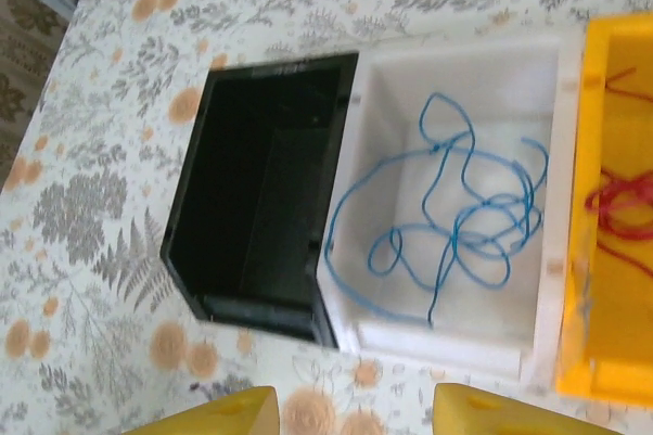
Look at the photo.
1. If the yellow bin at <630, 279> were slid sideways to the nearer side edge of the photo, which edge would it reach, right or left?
right
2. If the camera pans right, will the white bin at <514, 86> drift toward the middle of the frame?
yes
